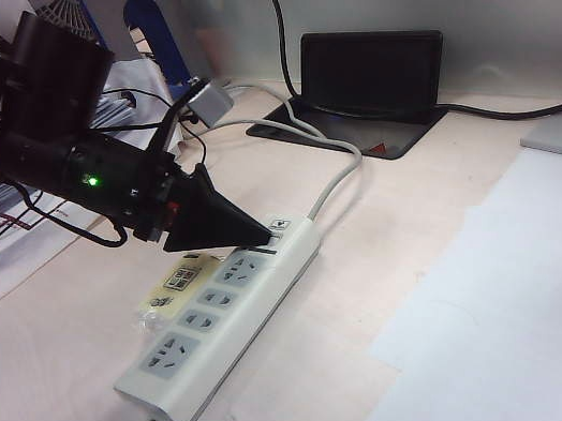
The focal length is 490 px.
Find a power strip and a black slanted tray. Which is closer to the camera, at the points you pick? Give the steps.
Power strip: pixel (175, 377), depth ≈ 32.8 cm
Black slanted tray: pixel (378, 74), depth ≈ 61.2 cm
Depths: 32.8 < 61.2
Closer to the camera: power strip
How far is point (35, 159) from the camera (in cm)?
33.4
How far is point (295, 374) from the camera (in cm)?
34.7
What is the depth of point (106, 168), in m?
0.35
